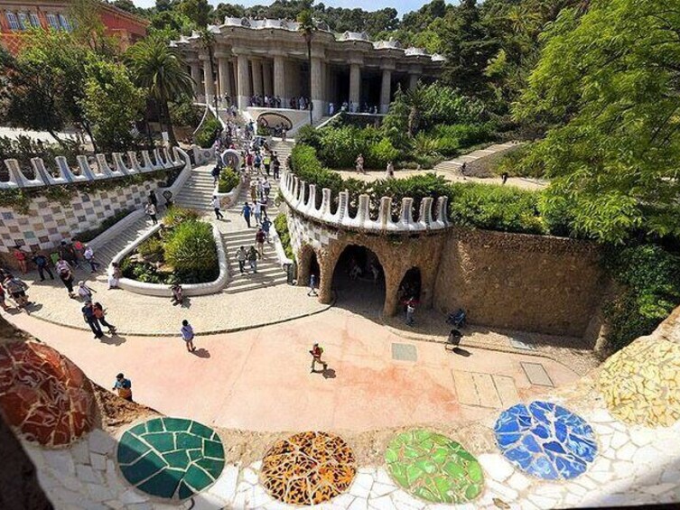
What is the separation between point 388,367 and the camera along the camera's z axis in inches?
498

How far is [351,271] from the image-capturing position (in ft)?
60.8

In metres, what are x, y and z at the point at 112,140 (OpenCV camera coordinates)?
(-15.04, -7.60, 23.73)

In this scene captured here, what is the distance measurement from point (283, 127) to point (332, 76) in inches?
477

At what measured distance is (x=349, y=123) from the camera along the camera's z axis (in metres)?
34.5

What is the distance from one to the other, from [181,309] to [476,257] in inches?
498

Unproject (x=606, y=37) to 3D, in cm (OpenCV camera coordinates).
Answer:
(724, -590, 945)

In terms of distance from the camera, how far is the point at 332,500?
5.03m

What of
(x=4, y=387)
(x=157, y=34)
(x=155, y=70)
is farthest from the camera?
(x=157, y=34)

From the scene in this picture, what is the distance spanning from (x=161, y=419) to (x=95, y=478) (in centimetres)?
112

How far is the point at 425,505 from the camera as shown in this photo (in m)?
4.97

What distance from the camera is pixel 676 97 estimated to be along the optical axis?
9.55 m

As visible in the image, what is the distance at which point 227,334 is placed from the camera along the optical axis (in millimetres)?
13874

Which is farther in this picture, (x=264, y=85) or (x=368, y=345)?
(x=264, y=85)

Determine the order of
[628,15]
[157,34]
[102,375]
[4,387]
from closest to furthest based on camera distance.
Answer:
[4,387] → [628,15] → [102,375] → [157,34]

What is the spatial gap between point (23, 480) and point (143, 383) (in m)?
11.5

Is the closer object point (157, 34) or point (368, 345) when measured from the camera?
point (368, 345)

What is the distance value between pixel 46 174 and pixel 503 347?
2308 cm

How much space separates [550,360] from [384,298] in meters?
7.24

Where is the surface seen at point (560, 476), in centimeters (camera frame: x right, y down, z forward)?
(326, 327, 515)

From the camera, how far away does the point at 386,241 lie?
14830mm

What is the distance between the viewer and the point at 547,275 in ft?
46.1

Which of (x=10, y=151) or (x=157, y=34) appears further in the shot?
(x=157, y=34)
